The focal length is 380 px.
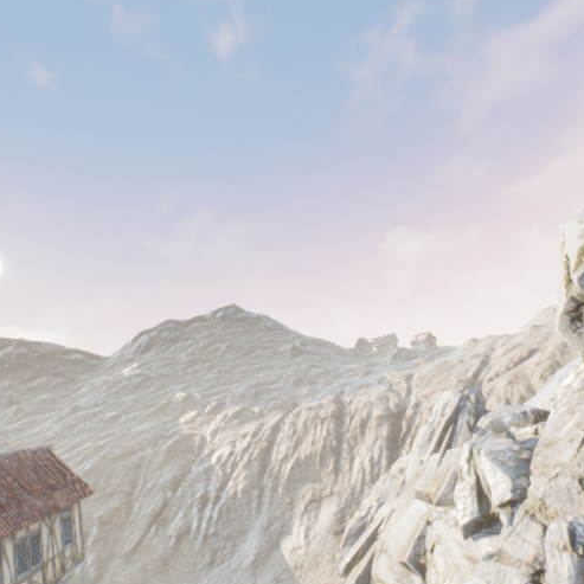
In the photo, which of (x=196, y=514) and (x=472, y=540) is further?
(x=196, y=514)

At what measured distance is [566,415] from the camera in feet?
68.8

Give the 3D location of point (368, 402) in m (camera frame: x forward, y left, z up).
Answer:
(51.15, -10.23, -15.19)

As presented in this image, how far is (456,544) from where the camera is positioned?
21.3 metres

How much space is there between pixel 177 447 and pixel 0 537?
1665 inches

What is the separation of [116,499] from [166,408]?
2938 centimetres

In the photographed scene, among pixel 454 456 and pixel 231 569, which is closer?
pixel 454 456

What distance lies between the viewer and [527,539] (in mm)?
17676

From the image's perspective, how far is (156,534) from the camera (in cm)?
3600

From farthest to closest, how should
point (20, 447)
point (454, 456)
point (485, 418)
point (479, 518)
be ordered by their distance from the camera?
point (20, 447) > point (485, 418) > point (454, 456) > point (479, 518)

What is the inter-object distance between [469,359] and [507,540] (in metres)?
40.0

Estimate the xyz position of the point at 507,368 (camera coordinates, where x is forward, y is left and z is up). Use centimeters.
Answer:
(4461, -2465, -915)

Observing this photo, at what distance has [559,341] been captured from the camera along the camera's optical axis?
42.5 m

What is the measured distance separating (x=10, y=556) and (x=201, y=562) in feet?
76.3

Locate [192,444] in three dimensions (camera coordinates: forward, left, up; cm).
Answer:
(5375, 1471, -2265)

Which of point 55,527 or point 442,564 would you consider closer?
point 55,527

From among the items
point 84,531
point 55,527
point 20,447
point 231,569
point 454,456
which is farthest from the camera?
point 20,447

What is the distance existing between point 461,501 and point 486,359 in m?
35.8

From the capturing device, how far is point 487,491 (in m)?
21.1

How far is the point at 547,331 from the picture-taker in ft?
170

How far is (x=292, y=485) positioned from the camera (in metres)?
40.0

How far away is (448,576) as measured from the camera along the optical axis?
2046 cm

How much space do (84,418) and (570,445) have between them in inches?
3013
